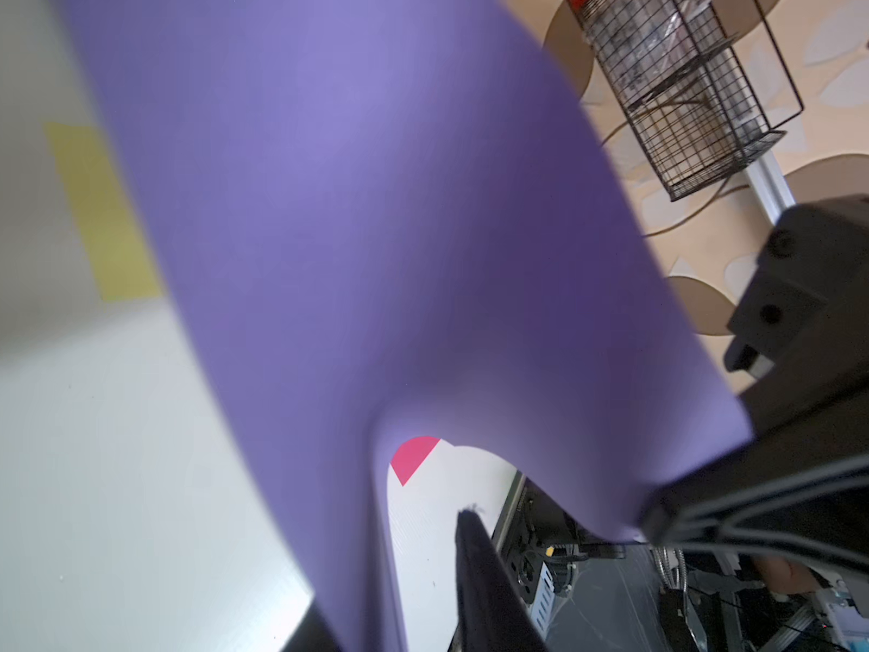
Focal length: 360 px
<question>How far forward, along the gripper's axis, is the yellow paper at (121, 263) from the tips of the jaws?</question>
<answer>It's 21.3cm.</answer>
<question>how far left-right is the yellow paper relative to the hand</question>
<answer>My estimate is 23.3cm to the left.</answer>
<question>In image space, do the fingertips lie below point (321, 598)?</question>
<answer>No.</answer>
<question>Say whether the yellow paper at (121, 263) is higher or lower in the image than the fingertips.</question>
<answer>The yellow paper at (121, 263) is higher in the image.</answer>
